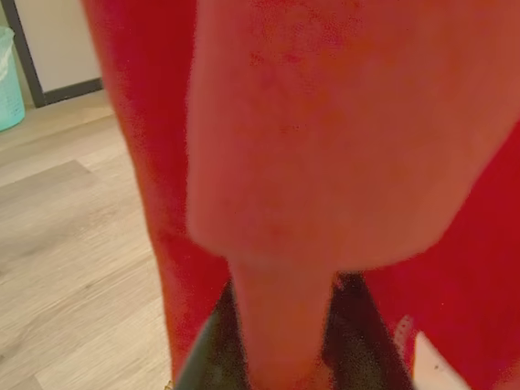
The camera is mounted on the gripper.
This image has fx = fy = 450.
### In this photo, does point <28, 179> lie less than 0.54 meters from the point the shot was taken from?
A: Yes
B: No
B

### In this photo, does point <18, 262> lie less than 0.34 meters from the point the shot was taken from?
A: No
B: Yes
A

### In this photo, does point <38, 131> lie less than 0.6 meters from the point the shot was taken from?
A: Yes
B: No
B

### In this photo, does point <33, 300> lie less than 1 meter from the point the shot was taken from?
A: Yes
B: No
A

